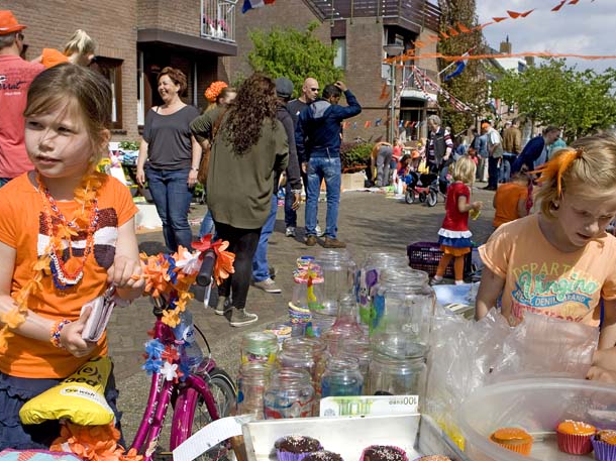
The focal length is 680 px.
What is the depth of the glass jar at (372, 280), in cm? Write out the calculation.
Endpoints: (403, 254), (360, 322)
Actual size: about 34.2 cm
Size in pixels = sqrt((403 - 360)^2 + (322 - 254)^2) = 80 px
Depth = focal length * actual size / size in pixels = 680 * 34.2 / 80 = 290.7 cm
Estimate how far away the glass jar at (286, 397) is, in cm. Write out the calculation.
Endpoints: (263, 397), (315, 397)
Actual size: about 14.6 cm
Size in pixels = 315 - 263 = 52 px
Depth = focal length * actual size / size in pixels = 680 * 14.6 / 52 = 190.9 cm
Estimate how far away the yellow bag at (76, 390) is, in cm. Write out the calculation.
Endpoints: (18, 413), (115, 413)
Actual size: about 27.5 cm
Size in pixels = 115 - 18 = 97 px
Depth = focal length * actual size / size in pixels = 680 * 27.5 / 97 = 192.8 cm
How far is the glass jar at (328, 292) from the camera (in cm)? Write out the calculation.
Endpoints: (328, 249), (319, 335)
Actual size: about 40.9 cm
Size in pixels = sqrt((328 - 319)^2 + (335 - 249)^2) = 86 px
Depth = focal length * actual size / size in pixels = 680 * 40.9 / 86 = 323.4 cm
